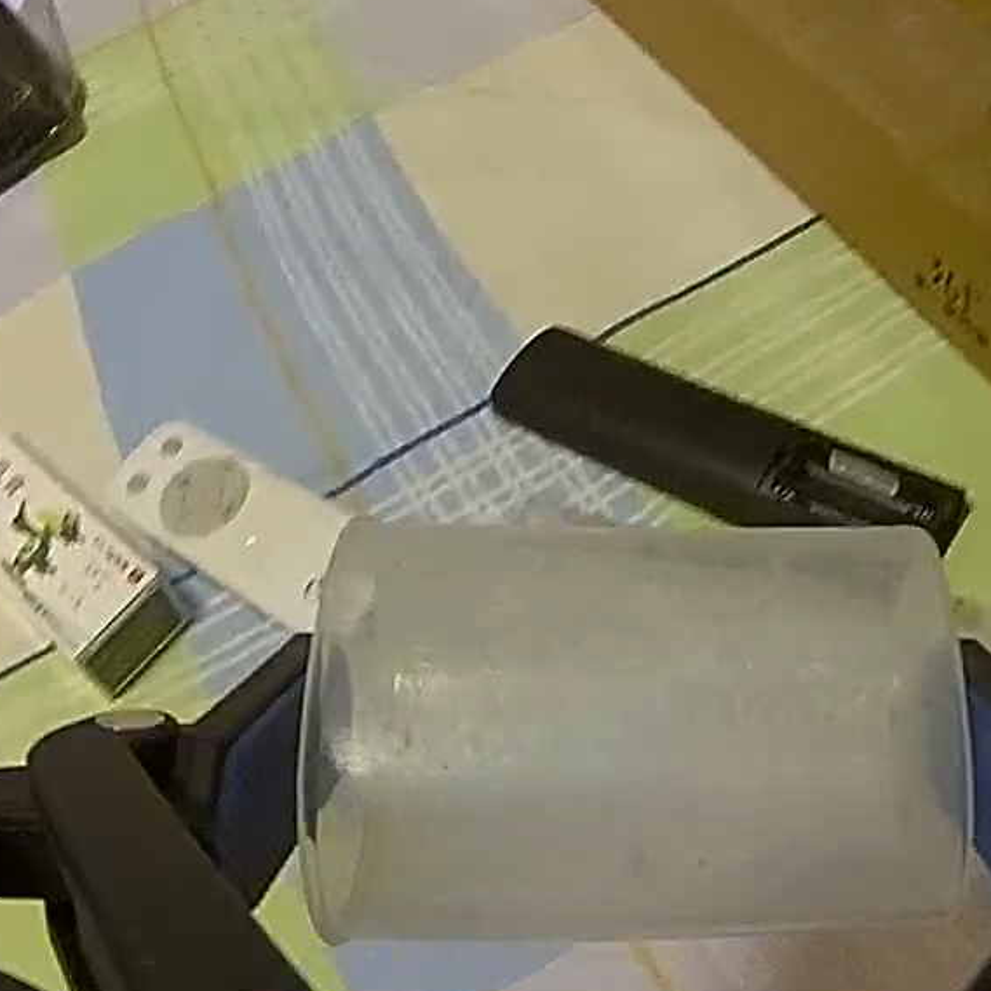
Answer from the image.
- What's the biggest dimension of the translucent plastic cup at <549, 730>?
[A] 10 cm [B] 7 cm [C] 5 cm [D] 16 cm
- B
